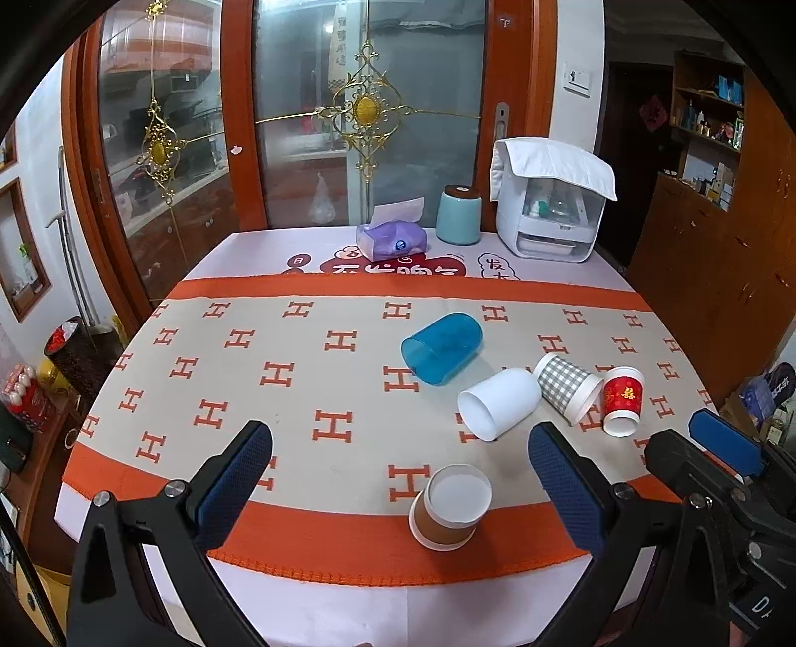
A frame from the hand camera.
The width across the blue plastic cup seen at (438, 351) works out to 7.2 cm.
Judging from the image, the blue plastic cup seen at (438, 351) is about 11.3 cm long.
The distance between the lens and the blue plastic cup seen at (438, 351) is 37.3 cm.
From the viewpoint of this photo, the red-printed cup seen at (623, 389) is 31.9 cm away.
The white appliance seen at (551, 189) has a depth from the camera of 59.1 cm.
